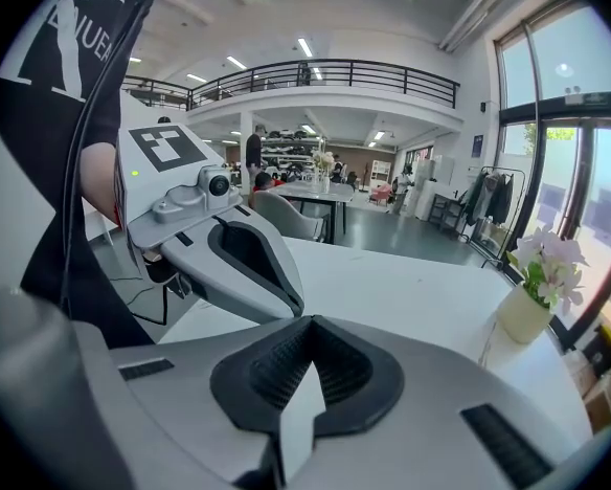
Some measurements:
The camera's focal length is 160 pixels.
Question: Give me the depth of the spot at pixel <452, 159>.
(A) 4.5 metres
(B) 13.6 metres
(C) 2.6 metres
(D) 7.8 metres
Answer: (C) 2.6 metres

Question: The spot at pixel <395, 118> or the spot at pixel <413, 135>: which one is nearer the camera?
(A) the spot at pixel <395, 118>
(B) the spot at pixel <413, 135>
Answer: (A) the spot at pixel <395, 118>

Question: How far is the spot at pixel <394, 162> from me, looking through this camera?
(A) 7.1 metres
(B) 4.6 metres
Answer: (B) 4.6 metres

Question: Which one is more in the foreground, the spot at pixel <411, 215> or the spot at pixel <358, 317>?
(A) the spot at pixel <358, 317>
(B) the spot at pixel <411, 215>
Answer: (A) the spot at pixel <358, 317>

